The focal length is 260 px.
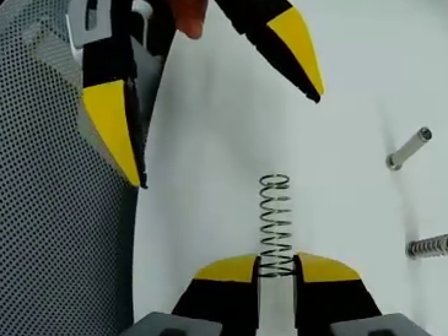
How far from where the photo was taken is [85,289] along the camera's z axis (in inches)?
7.20

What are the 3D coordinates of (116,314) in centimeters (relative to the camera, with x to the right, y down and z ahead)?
(-10.8, 14.1, 20.6)

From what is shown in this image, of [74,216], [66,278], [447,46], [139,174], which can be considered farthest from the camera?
[447,46]

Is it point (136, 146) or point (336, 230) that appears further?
point (336, 230)

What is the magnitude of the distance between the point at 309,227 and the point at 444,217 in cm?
13.3

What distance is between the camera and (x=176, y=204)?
209mm

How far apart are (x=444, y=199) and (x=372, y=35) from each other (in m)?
0.217

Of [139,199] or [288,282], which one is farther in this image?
[139,199]

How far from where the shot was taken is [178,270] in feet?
0.621

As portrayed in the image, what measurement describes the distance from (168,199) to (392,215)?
18.6 centimetres

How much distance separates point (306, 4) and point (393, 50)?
134 mm

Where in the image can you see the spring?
[275, 217]

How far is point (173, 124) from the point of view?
0.776 ft

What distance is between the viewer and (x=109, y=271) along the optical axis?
0.212m

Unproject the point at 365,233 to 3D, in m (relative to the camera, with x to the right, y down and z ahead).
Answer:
(0.109, 0.055, 0.180)

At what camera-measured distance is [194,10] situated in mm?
145

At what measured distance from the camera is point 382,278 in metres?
0.165

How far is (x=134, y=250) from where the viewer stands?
0.199 meters
